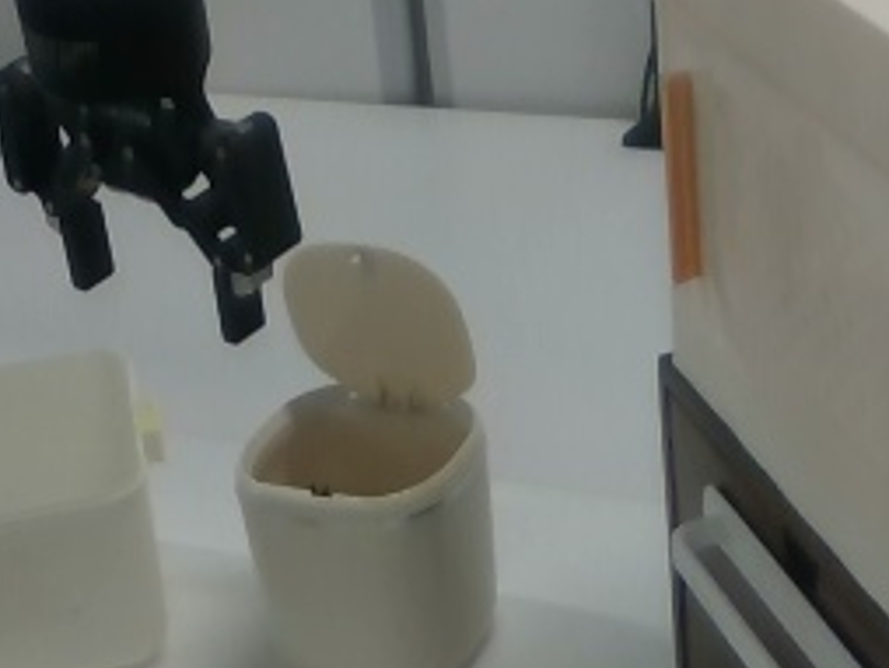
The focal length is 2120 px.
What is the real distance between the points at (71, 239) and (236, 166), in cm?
12.8
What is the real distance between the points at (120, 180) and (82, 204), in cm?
5.2
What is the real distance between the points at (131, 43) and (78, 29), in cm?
2.1
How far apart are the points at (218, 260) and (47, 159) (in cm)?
11.8
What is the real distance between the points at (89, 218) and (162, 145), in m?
0.09
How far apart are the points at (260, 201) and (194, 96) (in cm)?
5.0
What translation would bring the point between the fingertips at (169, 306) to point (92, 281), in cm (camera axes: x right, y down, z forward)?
-3.7, -1.4, 2.0
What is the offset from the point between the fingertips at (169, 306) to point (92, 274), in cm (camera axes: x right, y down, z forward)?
-3.6, -1.7, 1.8
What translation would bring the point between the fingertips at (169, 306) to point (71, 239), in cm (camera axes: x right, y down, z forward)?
-4.4, -3.0, 0.0
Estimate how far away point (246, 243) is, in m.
0.87
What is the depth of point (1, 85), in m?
0.91
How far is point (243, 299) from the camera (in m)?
0.90
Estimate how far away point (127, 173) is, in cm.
89.1
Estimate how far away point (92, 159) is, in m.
0.90
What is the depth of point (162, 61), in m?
0.84
